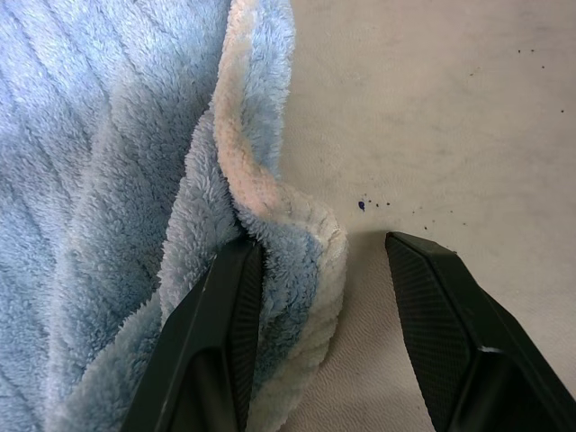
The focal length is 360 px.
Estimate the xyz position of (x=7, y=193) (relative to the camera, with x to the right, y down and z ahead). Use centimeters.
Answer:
(-7.5, -0.6, 9.4)

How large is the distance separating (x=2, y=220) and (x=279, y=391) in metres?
0.085

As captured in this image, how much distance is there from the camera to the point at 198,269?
7.8 cm

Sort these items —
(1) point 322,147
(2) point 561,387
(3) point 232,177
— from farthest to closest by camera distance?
(1) point 322,147
(3) point 232,177
(2) point 561,387

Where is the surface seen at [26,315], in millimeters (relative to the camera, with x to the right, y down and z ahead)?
(-64, 24, 85)

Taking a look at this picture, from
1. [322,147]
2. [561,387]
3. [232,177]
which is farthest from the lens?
[322,147]

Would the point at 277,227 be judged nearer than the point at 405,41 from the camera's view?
Yes

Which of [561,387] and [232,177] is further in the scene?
[232,177]

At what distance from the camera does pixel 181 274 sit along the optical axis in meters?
0.077

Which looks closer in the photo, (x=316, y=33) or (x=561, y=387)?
(x=561, y=387)

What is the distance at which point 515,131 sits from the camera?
0.112 metres

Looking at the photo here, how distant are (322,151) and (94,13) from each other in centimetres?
7.9

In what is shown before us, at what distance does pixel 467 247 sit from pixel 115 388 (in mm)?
97

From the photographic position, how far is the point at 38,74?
0.102 m

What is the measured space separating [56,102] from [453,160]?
11.9 centimetres

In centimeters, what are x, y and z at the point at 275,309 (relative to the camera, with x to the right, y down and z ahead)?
(-0.3, 2.2, 8.7)

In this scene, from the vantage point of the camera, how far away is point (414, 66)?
0.380ft

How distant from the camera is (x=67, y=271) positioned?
0.277ft

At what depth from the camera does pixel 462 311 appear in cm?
6.5

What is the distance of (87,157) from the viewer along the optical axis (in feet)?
0.310

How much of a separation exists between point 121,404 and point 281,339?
37 mm

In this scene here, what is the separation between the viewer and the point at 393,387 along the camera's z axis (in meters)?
0.094

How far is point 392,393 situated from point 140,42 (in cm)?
12.0
